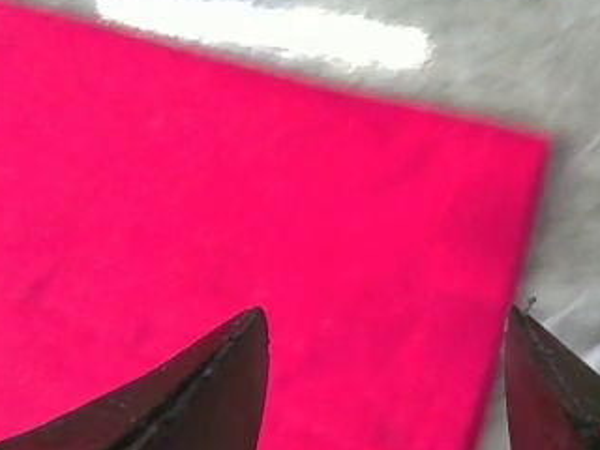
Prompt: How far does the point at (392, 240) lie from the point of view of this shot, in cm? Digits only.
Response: 21

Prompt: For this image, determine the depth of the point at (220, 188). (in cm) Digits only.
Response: 23

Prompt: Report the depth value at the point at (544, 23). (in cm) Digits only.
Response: 18

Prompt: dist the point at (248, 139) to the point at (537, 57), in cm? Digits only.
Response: 9

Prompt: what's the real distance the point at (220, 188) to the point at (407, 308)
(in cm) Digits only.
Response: 7

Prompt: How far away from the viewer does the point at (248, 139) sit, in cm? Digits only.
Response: 22

